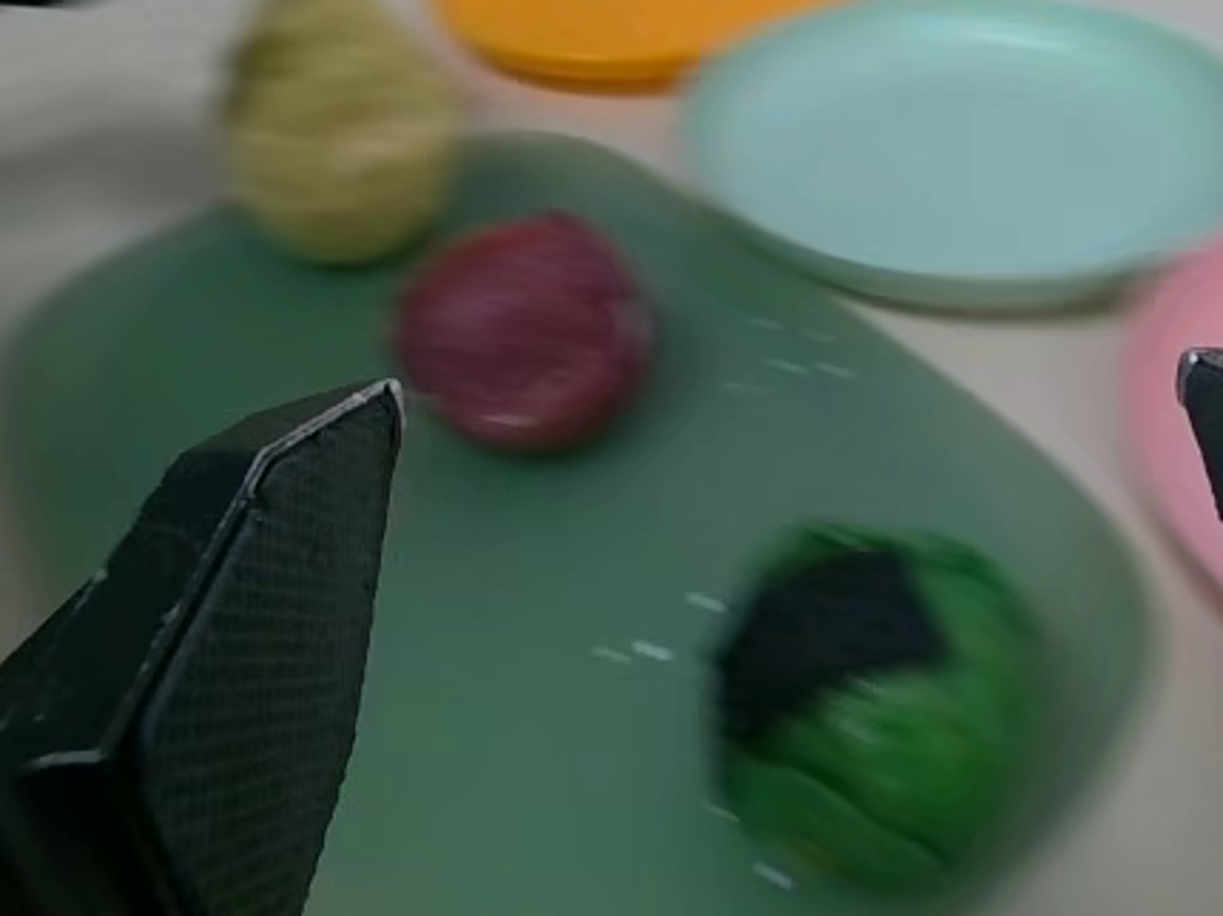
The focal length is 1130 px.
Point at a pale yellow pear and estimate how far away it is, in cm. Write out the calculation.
Position in the image: (342, 112)
Opposite edges: (245, 37), (428, 220)
Size in the image = sqrt((428 - 245)^2 + (220 - 37)^2) = 259 px
True size ≈ 7.3 cm
Distance from the camera = focal length * true size / size in the image = 1130 * 7.3 / 259 = 31.8 cm
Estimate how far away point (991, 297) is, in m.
0.309
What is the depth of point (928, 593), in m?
0.183
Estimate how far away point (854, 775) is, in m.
0.168
